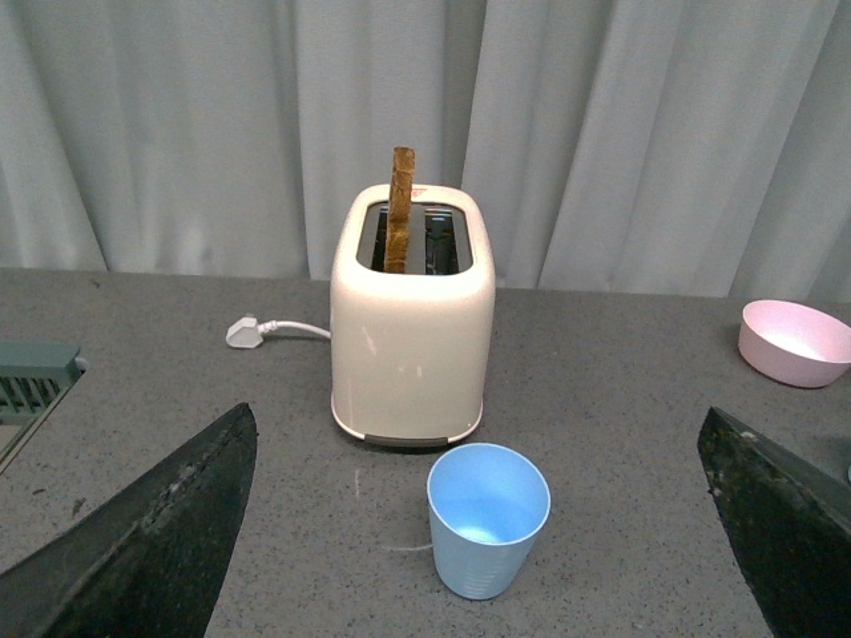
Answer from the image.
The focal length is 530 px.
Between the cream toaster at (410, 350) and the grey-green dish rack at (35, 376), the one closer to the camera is the cream toaster.
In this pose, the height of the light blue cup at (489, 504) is 8.0 cm.
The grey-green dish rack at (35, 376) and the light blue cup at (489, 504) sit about 47.8 cm from each other.
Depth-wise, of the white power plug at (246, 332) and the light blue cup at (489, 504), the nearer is the light blue cup.
